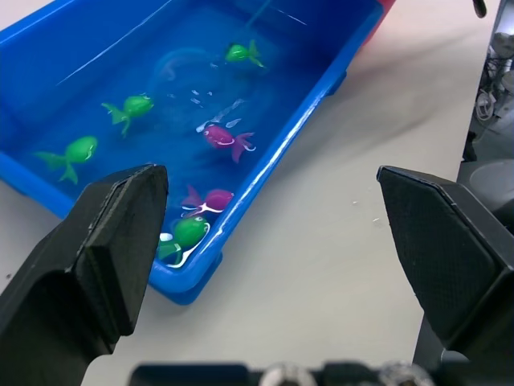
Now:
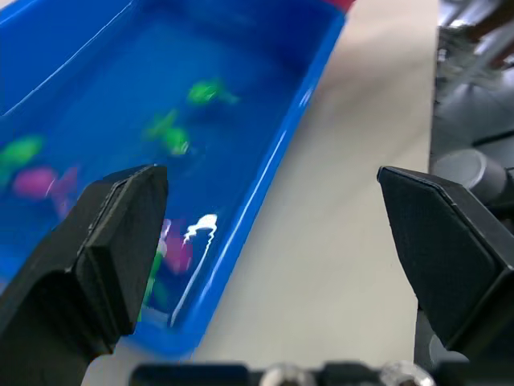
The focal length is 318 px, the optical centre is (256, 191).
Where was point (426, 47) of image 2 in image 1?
[478, 48]
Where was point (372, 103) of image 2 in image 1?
[410, 100]
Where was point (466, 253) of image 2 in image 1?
on the gripper
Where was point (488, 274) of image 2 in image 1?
on the gripper
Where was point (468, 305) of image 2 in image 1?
on the gripper
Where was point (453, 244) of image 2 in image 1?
on the gripper
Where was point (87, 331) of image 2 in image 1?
on the gripper
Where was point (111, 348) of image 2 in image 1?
on the gripper
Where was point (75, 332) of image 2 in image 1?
on the gripper
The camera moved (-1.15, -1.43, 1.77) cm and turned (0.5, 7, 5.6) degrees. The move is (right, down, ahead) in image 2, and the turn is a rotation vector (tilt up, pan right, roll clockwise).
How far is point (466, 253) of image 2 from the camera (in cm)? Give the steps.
Match in image 1: it moves with the camera, so can't triangulate
Estimated depth ≈ 6.3 cm
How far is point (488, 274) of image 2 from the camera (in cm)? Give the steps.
Match in image 1: it moves with the camera, so can't triangulate
Estimated depth ≈ 5.8 cm
